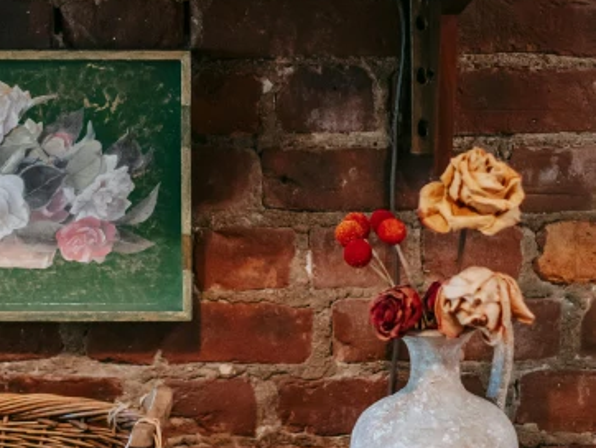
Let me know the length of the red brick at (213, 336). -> 0.21 meters
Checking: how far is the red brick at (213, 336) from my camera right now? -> 1.80 meters
